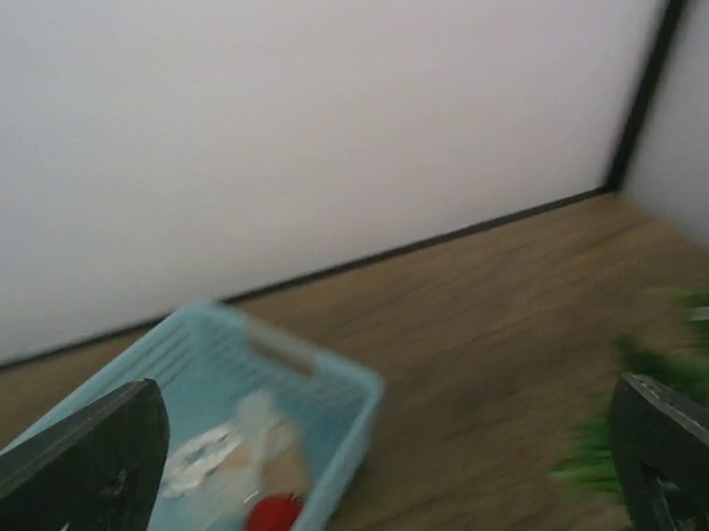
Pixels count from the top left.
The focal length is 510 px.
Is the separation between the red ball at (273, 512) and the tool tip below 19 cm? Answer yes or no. no
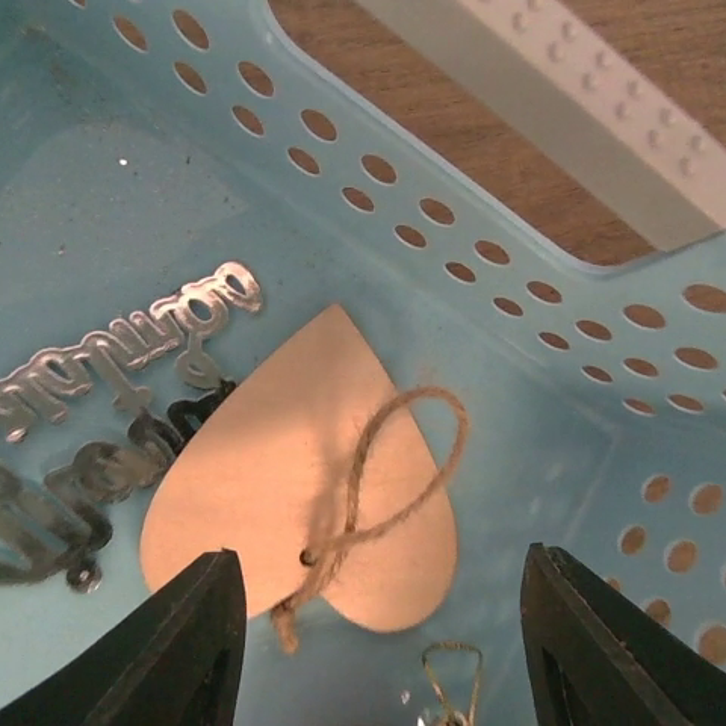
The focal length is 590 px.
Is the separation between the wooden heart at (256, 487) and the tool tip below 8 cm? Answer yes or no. yes
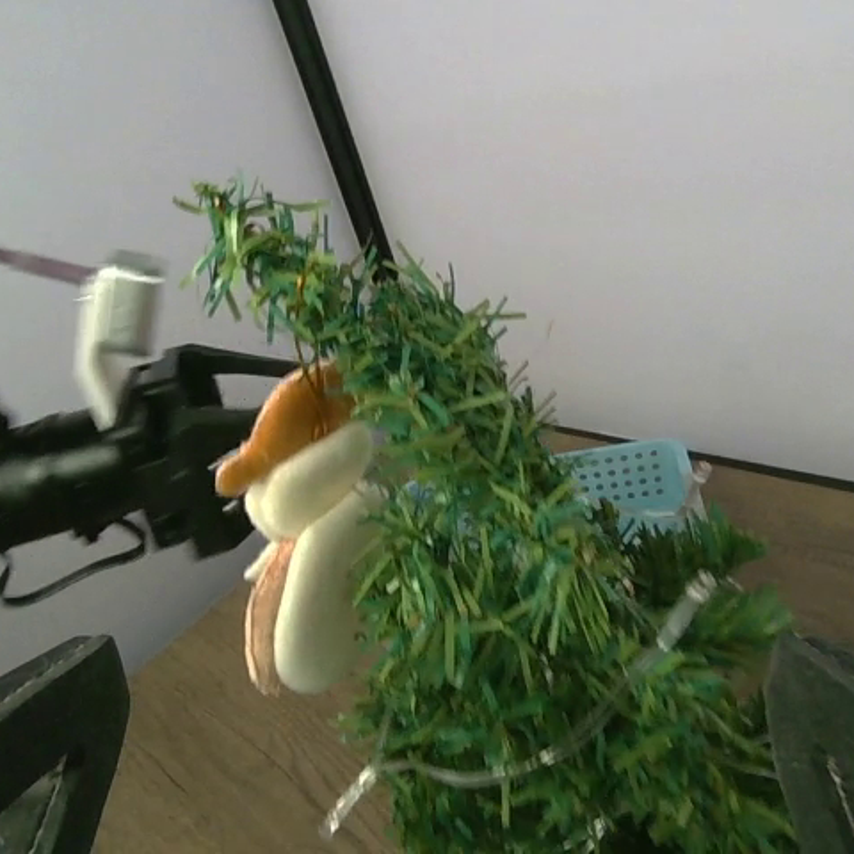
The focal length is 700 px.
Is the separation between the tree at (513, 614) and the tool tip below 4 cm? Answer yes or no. no
